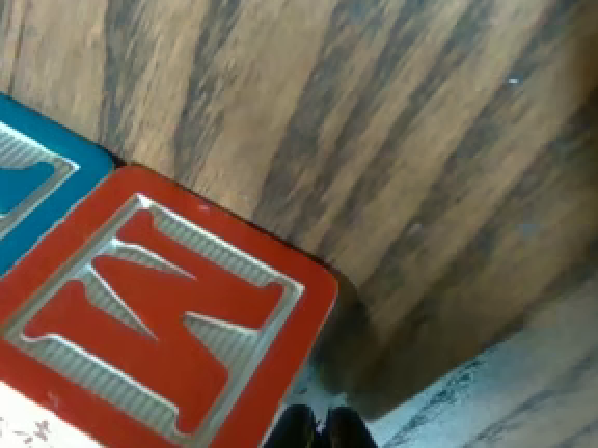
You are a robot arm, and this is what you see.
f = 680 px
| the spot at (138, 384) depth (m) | 0.065 |
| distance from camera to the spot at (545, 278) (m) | 0.068 |
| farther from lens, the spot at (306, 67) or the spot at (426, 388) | spot at (426, 388) |
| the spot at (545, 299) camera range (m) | 0.069 |
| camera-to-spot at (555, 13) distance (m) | 0.051 |
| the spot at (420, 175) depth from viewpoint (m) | 0.066 |
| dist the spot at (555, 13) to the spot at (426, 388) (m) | 0.052 |
